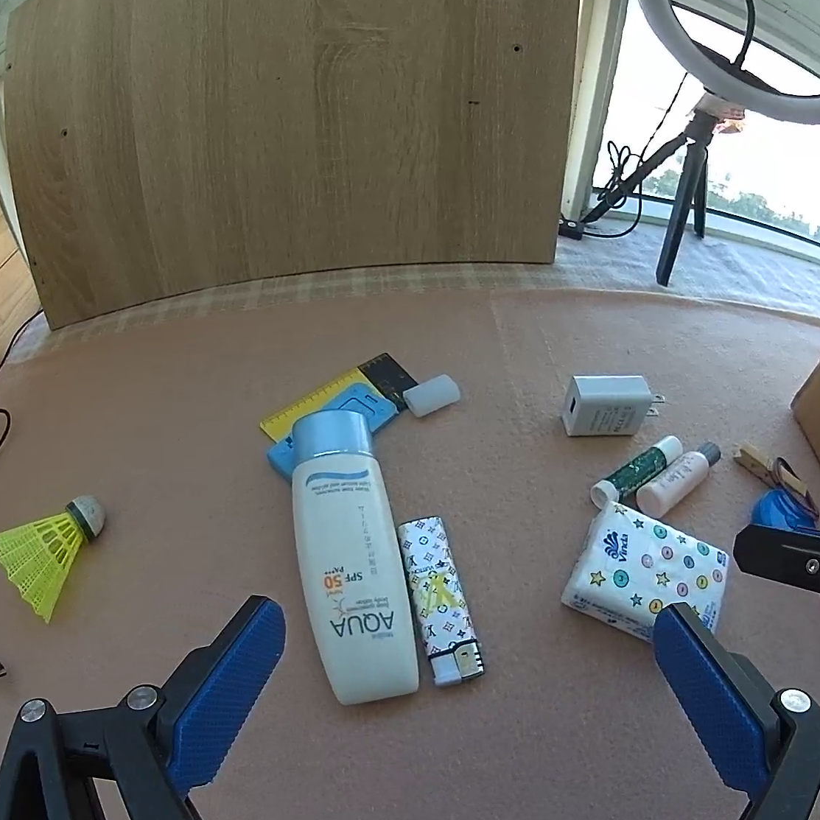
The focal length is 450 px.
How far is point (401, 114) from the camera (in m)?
0.280
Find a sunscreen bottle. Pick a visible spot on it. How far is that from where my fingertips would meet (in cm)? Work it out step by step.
Where the fingertips would meet: at (469, 587), depth: about 13.1 cm
Sunscreen bottle: at (349, 571), depth: about 18.8 cm
Ahead = object depth - fingertip depth = 18.8 - 13.1 = 5.7 cm
Right of the fingertips: about -5.2 cm
Down from the fingertips: about 0.9 cm
Total distance = sqrt(ahead^2 + right^2 + down^2) = sqrt(5.7^2 + (-5.2)^2 + 0.9^2) = 7.8 cm
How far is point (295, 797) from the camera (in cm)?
15.0
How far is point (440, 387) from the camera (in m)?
0.274
